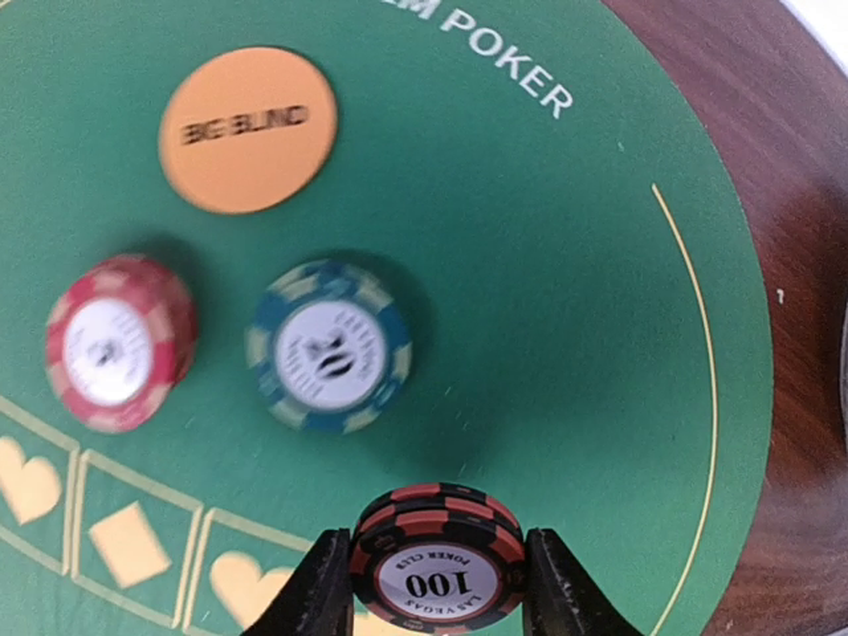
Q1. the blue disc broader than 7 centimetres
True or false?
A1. false

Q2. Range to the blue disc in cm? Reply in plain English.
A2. Looks like 10.8 centimetres.

